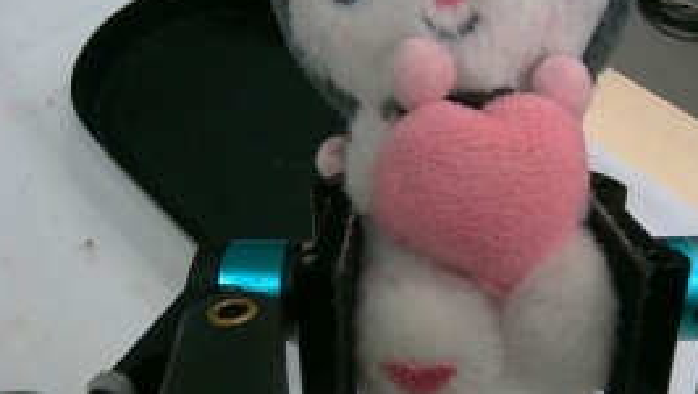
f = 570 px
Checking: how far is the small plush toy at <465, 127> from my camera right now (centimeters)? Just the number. 7.5
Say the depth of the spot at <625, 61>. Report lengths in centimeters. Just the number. 130.7
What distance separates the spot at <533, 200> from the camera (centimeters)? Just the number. 7.4
